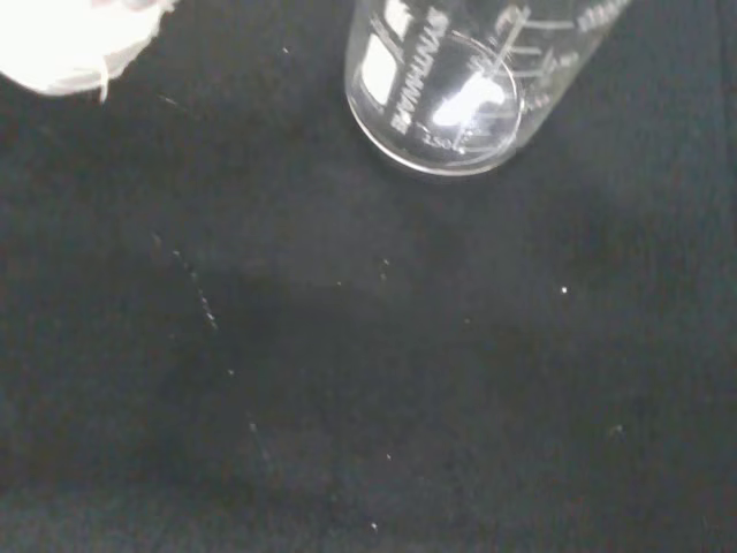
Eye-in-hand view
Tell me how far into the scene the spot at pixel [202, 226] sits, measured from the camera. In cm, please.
Roughly 19.4 centimetres.
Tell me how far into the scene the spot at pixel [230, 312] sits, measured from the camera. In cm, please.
Roughly 18.7 centimetres.
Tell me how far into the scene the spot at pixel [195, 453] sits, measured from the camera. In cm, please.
Roughly 17.2 centimetres.
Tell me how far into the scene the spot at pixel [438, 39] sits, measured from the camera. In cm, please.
Roughly 16.2 centimetres.
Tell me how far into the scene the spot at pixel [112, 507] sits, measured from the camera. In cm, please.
Roughly 16.5 centimetres.
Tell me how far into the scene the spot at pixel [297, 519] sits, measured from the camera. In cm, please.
Roughly 17.1 centimetres.
